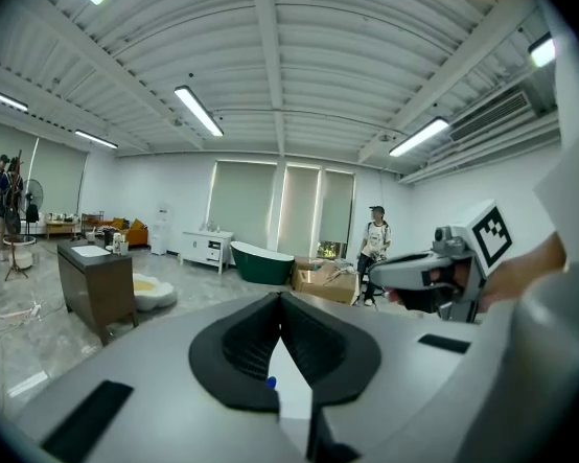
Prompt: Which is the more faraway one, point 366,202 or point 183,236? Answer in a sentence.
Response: Between point 366,202 and point 183,236, the more distant from the lens is point 366,202.

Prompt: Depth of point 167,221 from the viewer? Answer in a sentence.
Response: Seen from the camera, point 167,221 lies at a depth of 3.42 metres.

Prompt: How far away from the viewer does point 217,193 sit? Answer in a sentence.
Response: Seen from the camera, point 217,193 lies at a depth of 3.58 metres.

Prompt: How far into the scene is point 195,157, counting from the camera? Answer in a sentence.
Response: Point 195,157 lies at roughly 3.44 metres from the camera.

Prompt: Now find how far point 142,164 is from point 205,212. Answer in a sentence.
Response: Between point 205,212 and point 142,164, the distance is 2.70 metres.

